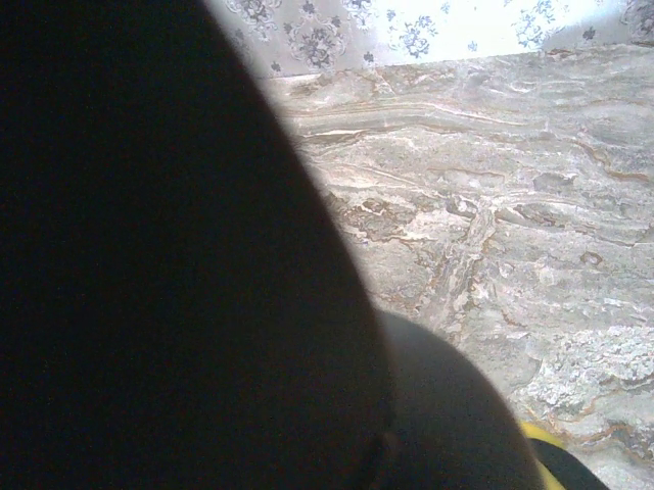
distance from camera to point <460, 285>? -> Approximately 0.310 meters
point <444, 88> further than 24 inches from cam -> No
